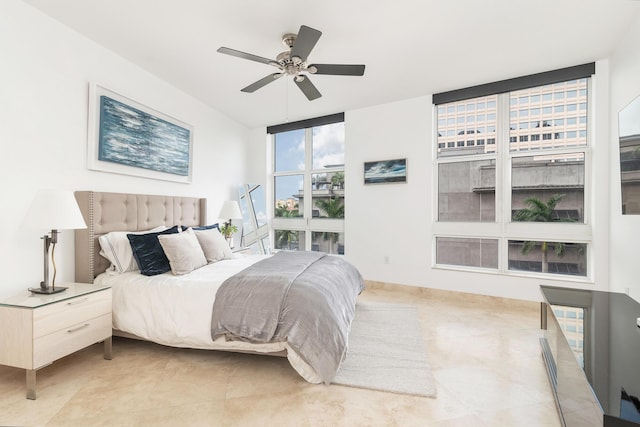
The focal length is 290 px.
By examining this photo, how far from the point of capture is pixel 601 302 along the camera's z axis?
1975 mm

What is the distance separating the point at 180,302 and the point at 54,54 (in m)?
2.37

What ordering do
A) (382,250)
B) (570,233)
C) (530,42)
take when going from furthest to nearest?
(382,250)
(570,233)
(530,42)

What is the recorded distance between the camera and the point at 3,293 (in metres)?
2.12

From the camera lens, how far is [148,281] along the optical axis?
7.93 ft

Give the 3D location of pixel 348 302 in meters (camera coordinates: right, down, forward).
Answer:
(0.26, 0.80, 2.56)

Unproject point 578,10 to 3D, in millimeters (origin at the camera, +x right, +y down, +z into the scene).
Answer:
(2066, -1622, 2285)

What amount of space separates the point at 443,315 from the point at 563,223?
1.78 metres

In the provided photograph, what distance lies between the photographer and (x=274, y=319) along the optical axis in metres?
2.01

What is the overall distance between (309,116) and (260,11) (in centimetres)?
257

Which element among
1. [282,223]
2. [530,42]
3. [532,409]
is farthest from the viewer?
[282,223]

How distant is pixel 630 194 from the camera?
2.08m

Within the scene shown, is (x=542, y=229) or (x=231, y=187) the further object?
(x=231, y=187)

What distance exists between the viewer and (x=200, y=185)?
4211 millimetres

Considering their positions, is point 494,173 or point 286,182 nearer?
point 494,173

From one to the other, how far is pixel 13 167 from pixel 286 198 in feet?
11.8

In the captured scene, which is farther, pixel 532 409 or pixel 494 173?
pixel 494 173

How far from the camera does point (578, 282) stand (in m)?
3.26

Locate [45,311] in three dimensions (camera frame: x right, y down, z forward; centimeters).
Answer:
(-178, 63, 185)

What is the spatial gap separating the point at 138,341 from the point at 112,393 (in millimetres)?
825

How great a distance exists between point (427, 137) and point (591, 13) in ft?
6.38

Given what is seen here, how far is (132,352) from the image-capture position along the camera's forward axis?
2.43 meters

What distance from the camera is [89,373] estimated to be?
2.10m
